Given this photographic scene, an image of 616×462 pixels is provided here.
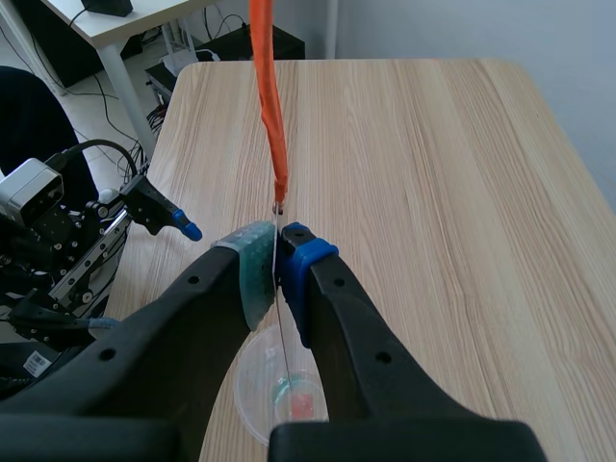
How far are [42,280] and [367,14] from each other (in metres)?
1.227

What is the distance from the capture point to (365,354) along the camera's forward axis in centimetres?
6.7

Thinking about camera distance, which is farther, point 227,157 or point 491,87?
point 491,87

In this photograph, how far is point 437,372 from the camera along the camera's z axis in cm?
35.6

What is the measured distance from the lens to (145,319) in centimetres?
7.3

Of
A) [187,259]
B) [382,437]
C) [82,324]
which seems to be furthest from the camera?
[187,259]

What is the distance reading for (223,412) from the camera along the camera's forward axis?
0.338 metres

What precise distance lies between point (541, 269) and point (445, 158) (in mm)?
191

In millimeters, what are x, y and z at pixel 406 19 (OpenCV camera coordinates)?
(263, -597, 1063)

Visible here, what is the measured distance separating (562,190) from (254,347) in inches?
17.39

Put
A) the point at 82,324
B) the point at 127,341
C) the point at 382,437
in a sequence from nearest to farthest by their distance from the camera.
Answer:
the point at 382,437, the point at 127,341, the point at 82,324

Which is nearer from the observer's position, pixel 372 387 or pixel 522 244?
pixel 372 387

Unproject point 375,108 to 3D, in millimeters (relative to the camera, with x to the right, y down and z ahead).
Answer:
(96, -188, 586)

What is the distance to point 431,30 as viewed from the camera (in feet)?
3.274

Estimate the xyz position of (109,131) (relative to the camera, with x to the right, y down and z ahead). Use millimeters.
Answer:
(-912, -435, 1660)

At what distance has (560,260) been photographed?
1.394 feet

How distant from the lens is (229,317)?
3.84 inches

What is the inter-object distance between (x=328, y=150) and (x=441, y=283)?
24.0 cm

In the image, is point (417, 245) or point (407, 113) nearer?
point (417, 245)

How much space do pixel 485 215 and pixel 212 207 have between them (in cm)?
34.1

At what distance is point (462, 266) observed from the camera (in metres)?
0.422

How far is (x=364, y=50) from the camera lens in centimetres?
129.7

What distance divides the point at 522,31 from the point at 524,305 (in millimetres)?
667
